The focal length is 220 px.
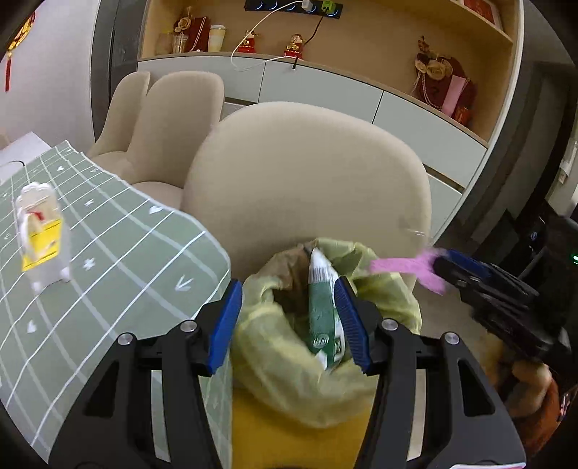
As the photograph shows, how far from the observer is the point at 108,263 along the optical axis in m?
0.154

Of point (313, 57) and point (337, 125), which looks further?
point (313, 57)

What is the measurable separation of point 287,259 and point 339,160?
0.149 meters

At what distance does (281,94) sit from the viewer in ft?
2.199

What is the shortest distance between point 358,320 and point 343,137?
255mm

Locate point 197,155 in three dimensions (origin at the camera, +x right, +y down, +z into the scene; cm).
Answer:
(-10.8, -9.0, 24.2)

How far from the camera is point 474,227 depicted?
1843mm

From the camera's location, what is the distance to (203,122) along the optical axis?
1.989 feet

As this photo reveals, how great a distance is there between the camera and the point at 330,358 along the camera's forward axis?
228 mm

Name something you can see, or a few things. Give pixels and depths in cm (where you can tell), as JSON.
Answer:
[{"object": "yellow label", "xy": [44, 233]}, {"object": "beige chair", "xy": [307, 173], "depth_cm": 28.1}, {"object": "pink packet", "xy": [405, 267], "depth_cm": 18.3}, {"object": "green checked cloth", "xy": [108, 274], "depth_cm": 14.6}, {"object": "yellow-green trash bag", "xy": [282, 364], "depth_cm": 18.4}]

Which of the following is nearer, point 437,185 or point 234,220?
point 234,220

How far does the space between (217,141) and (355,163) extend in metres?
0.182

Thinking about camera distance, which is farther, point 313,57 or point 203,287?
point 313,57

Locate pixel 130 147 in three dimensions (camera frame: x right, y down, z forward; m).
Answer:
(-0.651, -0.344, 0.711)

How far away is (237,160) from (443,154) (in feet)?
2.240

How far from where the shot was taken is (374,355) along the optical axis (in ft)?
0.206

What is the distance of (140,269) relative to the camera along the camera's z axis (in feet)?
0.524

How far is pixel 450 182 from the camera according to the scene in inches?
24.09
